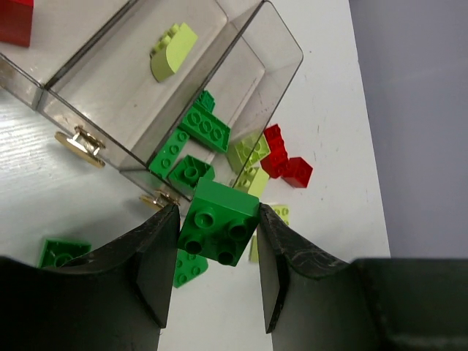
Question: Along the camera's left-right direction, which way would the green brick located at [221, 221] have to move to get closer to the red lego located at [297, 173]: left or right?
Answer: right

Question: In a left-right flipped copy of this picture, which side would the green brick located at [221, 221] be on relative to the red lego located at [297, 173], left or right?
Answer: right

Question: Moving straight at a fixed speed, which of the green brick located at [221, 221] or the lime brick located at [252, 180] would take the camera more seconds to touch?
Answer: the lime brick

